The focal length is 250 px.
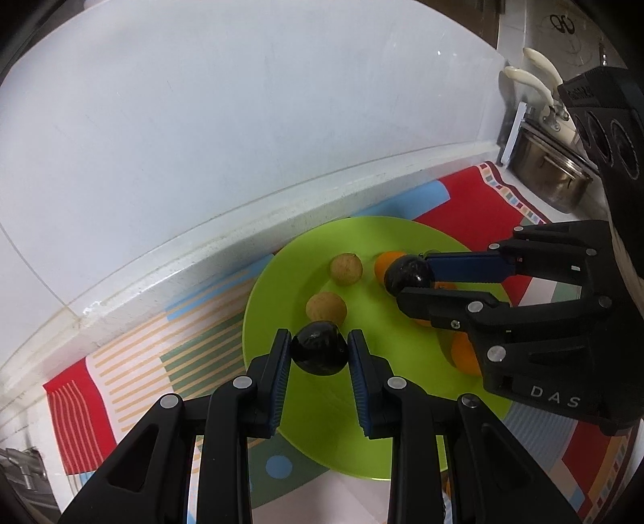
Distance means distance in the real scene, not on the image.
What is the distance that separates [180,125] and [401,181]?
0.747 ft

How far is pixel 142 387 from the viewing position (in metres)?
0.142

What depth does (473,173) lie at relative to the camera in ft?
1.055

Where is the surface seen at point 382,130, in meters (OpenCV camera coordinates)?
(0.062, -0.140, 0.207)

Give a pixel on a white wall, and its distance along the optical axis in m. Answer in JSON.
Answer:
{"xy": [242, 121], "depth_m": 0.134}

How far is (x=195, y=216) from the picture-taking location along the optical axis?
0.531 feet

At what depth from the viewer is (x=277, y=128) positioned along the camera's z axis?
152 mm

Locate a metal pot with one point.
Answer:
(548,169)

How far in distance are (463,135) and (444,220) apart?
172mm

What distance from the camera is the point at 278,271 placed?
192 millimetres

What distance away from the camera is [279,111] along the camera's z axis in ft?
0.471

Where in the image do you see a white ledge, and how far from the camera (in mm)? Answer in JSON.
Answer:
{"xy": [201, 258], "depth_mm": 174}

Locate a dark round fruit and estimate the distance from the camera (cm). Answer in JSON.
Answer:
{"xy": [320, 353], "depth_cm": 10.5}

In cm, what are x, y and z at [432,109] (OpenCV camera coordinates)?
(13.2, -19.1, 21.9)

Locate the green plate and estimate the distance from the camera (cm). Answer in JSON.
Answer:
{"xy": [322, 423], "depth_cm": 12.8}

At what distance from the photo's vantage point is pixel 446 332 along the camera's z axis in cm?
17.3

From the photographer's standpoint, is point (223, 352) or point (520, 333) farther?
point (223, 352)

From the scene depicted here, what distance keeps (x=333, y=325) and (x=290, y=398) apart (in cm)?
6.1

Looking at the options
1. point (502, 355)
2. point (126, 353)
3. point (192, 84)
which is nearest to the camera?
point (502, 355)

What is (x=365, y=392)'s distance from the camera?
0.078m

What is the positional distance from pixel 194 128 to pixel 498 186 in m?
0.447

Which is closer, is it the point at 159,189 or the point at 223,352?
the point at 159,189
